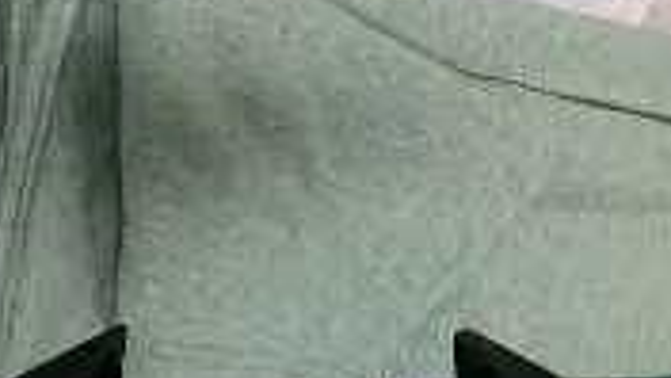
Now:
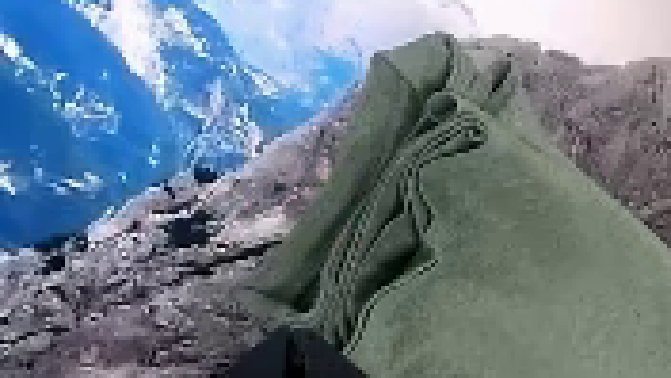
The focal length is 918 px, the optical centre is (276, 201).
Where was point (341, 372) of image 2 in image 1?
on the gripper
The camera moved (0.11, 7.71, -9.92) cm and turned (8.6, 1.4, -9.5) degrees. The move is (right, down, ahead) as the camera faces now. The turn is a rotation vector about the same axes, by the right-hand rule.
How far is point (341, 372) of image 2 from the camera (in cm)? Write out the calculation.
Match in image 1: it moves with the camera, so can't triangulate
Estimated depth ≈ 14.4 cm
